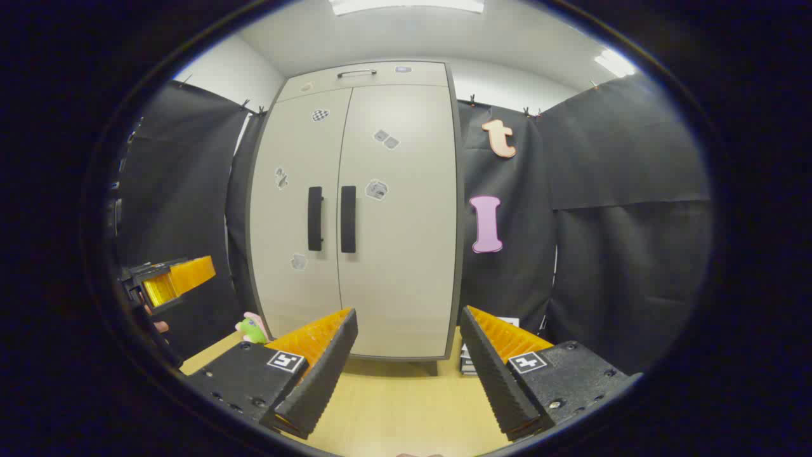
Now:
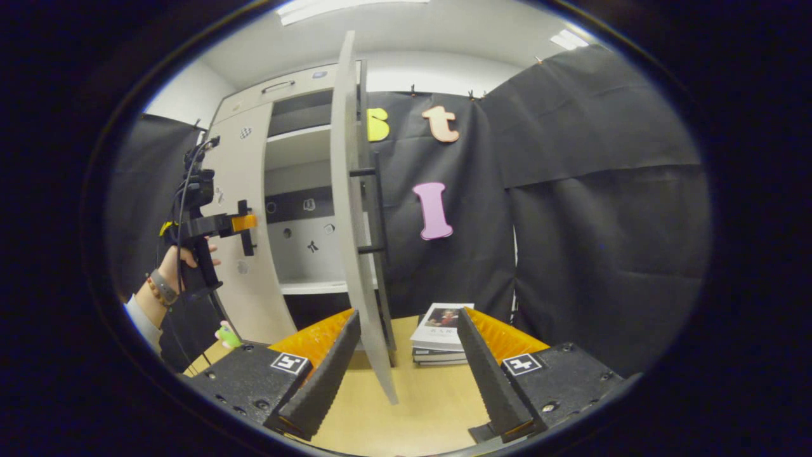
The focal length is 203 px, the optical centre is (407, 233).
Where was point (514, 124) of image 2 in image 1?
[568, 147]
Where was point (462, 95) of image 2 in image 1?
[519, 111]
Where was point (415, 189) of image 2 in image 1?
[472, 201]
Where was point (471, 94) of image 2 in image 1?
[526, 111]
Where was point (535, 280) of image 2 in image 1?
[568, 301]
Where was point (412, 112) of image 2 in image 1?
[471, 122]
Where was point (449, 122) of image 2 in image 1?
[507, 137]
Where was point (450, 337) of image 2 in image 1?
hidden
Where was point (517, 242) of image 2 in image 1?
[558, 263]
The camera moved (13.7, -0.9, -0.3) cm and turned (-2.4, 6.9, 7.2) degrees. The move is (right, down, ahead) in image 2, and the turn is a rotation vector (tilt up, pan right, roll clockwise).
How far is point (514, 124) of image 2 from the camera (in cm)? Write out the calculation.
Same point in image 1: (568, 147)
Lens distortion: too large to triangulate
Depth ≈ 80.7 cm
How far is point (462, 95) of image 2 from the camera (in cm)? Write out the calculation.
Same point in image 1: (519, 111)
Lens distortion: too large to triangulate
Depth ≈ 101.7 cm
